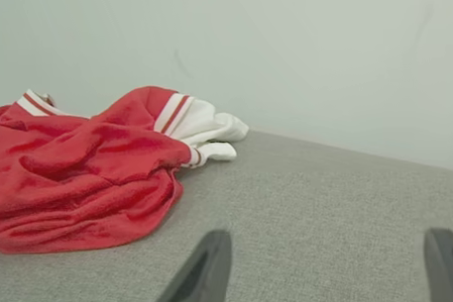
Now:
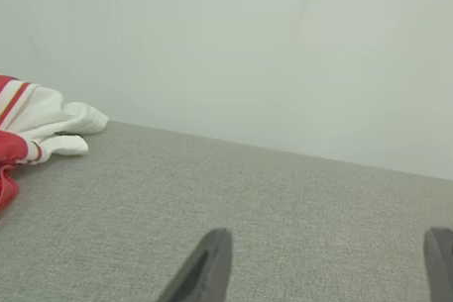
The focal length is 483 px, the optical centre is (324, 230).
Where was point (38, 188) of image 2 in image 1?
[198, 189]
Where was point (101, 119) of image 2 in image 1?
[243, 128]
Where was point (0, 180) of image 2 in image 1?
[172, 181]
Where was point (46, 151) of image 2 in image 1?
[203, 156]
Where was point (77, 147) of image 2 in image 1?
[227, 153]
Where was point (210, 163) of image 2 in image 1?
[341, 171]
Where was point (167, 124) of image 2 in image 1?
[290, 131]
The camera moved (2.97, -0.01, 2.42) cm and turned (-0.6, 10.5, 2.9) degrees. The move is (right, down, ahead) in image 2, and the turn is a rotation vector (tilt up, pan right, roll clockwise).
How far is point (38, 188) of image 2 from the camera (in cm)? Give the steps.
In image 1: (198, 189)
Lens distortion: too large to triangulate
Depth by eye ~ 33.3 cm
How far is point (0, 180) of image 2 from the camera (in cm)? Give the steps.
In image 1: (172, 181)
Lens distortion: too large to triangulate
Depth by eye ~ 30.3 cm
